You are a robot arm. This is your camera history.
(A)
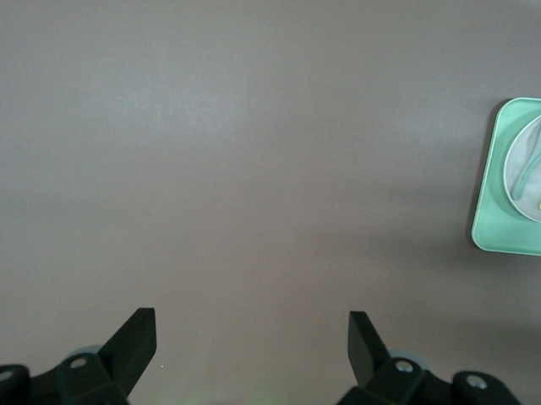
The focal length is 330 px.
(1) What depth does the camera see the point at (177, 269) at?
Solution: roughly 0.626 metres
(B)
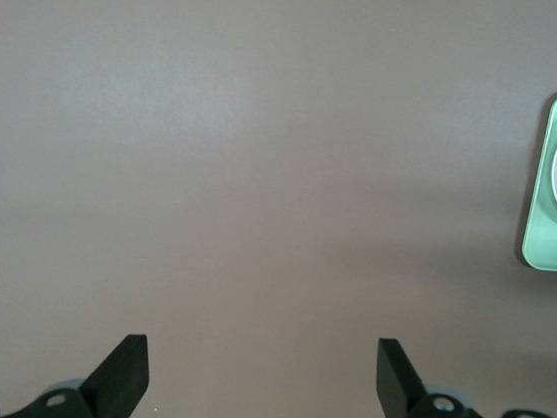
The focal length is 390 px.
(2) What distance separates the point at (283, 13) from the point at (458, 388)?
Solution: roughly 0.644 metres
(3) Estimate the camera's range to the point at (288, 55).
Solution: roughly 0.557 metres
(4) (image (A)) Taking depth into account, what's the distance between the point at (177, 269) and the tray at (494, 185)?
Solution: roughly 0.594 metres
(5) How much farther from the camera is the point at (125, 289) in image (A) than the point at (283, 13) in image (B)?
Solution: 0.090 metres
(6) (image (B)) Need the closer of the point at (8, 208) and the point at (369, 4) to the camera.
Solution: the point at (369, 4)
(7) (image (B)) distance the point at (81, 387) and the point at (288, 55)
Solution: roughly 0.523 metres
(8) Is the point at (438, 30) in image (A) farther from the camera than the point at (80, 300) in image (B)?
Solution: no
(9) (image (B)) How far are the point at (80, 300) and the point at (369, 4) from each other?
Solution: roughly 0.633 metres
